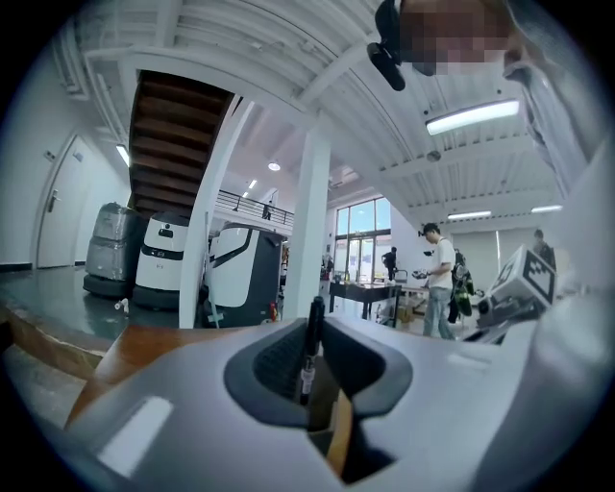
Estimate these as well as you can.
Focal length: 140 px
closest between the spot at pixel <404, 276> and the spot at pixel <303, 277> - The spot at pixel <303, 277>
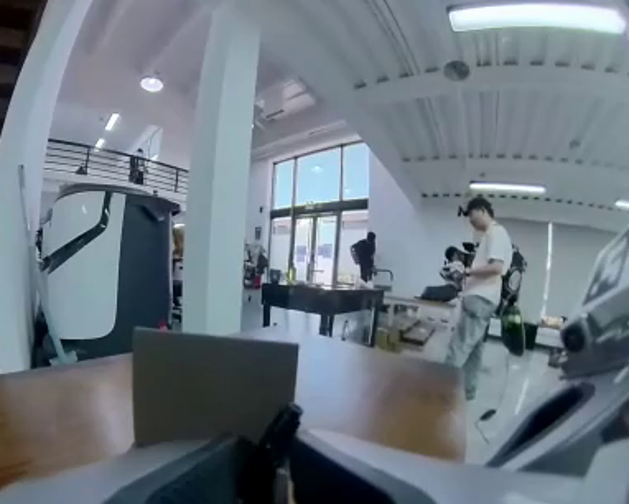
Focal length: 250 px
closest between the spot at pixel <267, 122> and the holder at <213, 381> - The holder at <213, 381>
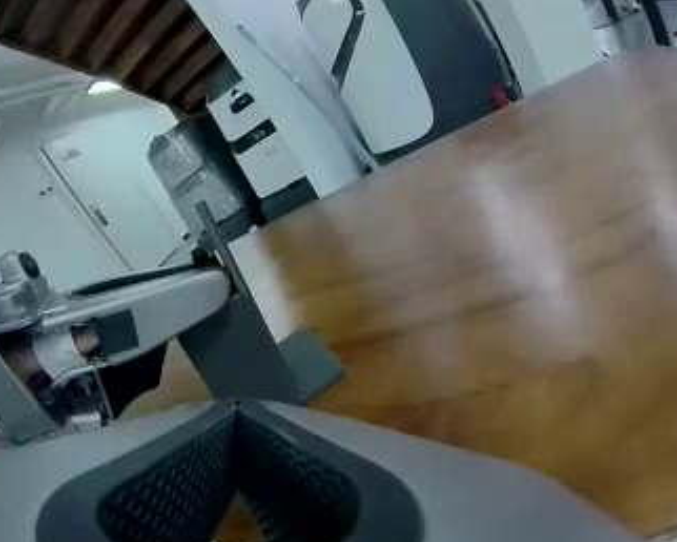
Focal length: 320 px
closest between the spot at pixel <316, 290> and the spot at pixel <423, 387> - The spot at pixel <423, 387>
